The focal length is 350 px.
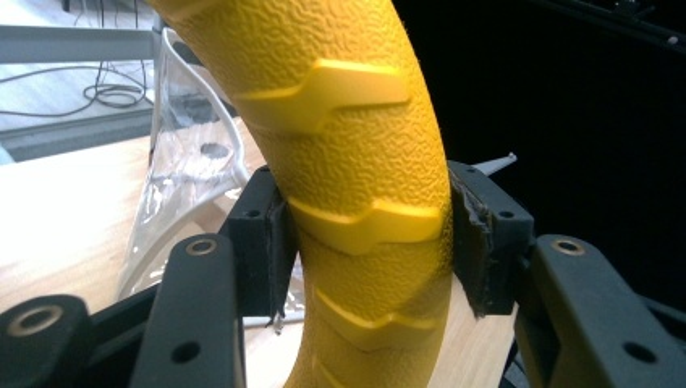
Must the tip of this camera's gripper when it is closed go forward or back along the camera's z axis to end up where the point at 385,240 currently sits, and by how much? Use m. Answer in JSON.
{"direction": "back", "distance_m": 0.028}

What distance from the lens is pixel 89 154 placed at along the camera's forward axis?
50.0cm

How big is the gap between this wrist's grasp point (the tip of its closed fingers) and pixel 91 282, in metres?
0.361

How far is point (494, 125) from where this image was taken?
1.201 m

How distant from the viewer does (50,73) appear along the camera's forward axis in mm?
1938

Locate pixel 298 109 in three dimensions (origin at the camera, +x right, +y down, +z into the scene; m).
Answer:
(-0.009, -0.017, 0.071)

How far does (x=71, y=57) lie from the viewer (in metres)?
1.556

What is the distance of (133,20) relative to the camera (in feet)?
6.125

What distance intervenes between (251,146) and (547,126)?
94.3 centimetres

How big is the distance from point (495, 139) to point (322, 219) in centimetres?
126.7

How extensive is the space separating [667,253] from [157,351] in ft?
4.488

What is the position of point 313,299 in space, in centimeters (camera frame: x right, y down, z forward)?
(-0.8, 2.8, 9.4)

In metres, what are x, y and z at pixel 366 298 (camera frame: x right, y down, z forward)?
(0.006, 0.025, 0.085)

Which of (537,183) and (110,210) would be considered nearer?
(110,210)

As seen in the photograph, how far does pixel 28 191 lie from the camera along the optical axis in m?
0.415

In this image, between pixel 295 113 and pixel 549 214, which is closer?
pixel 295 113

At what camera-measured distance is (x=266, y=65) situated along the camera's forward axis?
6.9 cm

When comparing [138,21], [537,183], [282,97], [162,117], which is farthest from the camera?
[138,21]

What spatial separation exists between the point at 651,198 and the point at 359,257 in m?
1.266

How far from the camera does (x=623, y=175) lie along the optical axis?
3.346 ft

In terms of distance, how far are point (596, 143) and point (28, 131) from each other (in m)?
2.171

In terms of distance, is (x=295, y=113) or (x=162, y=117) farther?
(x=162, y=117)

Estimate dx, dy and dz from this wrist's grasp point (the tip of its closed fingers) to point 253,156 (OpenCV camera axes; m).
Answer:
(-0.162, -0.062, 0.507)

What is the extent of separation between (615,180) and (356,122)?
49.41 inches

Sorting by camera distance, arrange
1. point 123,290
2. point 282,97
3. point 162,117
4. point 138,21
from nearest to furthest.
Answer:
point 282,97, point 123,290, point 162,117, point 138,21

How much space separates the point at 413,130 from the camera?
0.078 meters

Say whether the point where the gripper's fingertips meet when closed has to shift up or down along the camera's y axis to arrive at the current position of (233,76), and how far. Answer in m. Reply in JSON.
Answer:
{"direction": "up", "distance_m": 0.020}
